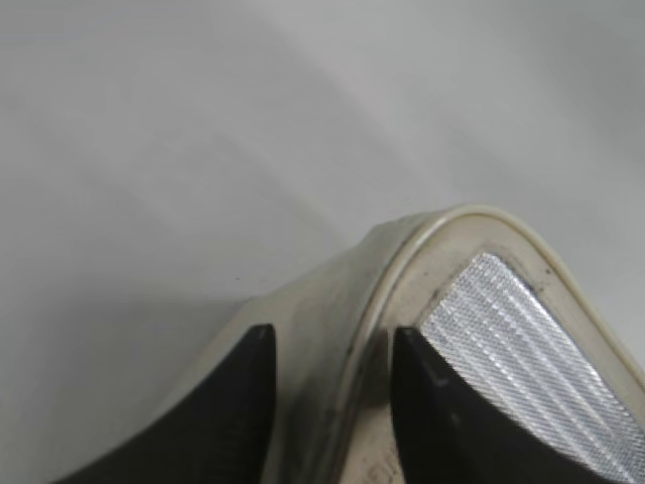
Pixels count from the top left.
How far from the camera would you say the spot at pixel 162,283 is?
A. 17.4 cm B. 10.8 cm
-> A
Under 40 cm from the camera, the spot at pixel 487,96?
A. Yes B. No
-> A
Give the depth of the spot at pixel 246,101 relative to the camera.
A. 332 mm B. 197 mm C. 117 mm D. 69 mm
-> B
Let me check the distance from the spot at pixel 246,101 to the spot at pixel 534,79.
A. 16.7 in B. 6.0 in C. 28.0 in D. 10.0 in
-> B
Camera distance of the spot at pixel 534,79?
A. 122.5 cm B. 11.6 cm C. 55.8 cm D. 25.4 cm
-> D
